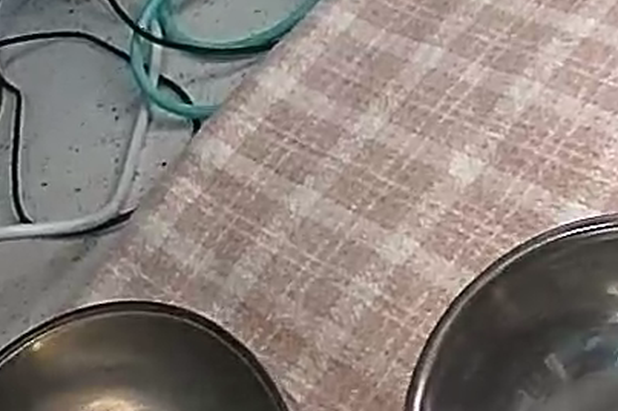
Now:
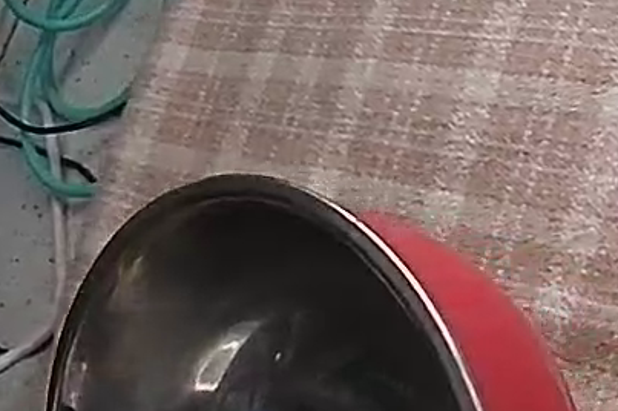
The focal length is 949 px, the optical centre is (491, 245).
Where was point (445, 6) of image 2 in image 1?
[615, 63]
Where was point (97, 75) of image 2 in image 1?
[220, 17]
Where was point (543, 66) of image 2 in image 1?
out of view
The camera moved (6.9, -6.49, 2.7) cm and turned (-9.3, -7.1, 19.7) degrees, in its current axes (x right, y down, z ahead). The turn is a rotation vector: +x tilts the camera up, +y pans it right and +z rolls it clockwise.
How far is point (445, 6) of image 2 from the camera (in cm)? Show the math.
In image 1: (615, 63)
Lens distortion: small
With the camera's turn undone = (615, 63) rotated by (9.3, 7.1, -19.7) degrees = (642, -161)
Parallax in x = 642 - 445 = 197 px
Pixels from centre = 642 - 491 = 151 px
Depth = (focal length * move right - pixels from centre * move ahead) / parallax = (949 * 6.9 - 151 * 2.7) / 197 = (6548.1 - 407.7) / 197 = 6140.4 / 197 = 31.2 cm
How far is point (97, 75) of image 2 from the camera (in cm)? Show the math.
In image 1: (220, 17)
Lens distortion: too large to triangulate
Depth by eye ≈ 45.0 cm
